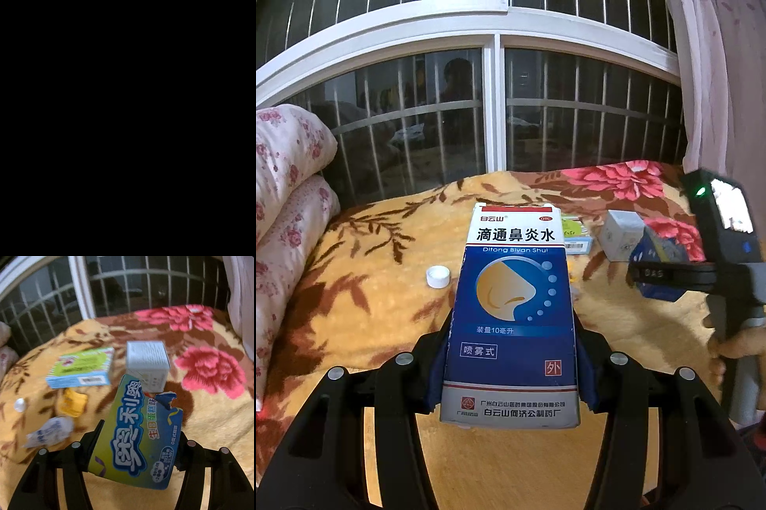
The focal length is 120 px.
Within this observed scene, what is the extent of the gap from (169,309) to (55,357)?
476 mm

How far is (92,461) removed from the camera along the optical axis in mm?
60

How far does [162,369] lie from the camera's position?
0.154 metres

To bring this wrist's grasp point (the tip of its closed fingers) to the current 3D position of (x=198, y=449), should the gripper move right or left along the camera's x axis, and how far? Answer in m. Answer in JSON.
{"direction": "right", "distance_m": 0.039}

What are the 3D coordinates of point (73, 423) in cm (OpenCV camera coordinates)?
(-9.2, 6.7, 18.2)

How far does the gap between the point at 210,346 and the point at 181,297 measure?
41.4 centimetres

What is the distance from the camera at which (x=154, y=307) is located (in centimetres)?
52.8

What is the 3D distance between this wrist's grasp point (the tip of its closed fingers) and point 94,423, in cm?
8.3

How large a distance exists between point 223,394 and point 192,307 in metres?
0.453

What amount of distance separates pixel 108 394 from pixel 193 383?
0.159 meters

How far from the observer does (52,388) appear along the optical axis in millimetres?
228

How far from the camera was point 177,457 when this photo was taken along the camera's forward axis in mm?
64

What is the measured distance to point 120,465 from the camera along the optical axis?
0.192ft

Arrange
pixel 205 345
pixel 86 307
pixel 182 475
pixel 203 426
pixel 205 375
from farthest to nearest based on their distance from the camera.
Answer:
pixel 86 307, pixel 205 345, pixel 205 375, pixel 203 426, pixel 182 475

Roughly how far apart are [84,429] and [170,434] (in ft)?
0.484

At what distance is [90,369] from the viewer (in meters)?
0.208

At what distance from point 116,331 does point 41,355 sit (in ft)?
0.957

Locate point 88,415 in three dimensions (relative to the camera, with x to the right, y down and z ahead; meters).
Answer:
(-0.066, 0.053, 0.189)

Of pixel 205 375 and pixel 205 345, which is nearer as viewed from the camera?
pixel 205 375

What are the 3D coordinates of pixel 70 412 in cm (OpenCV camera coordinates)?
(-9.7, 4.8, 18.5)

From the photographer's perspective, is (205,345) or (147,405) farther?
(205,345)

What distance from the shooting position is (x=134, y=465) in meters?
0.059

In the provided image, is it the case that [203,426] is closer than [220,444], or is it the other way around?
[220,444]

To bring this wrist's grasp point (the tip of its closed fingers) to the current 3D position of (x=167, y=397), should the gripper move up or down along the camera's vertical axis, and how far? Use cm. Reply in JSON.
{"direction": "up", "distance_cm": 3.4}

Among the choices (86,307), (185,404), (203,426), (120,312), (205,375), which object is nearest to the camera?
(203,426)

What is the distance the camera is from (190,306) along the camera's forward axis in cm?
41.0

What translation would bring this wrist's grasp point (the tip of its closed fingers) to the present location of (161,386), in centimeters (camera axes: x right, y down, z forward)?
(4.5, -4.0, 5.9)
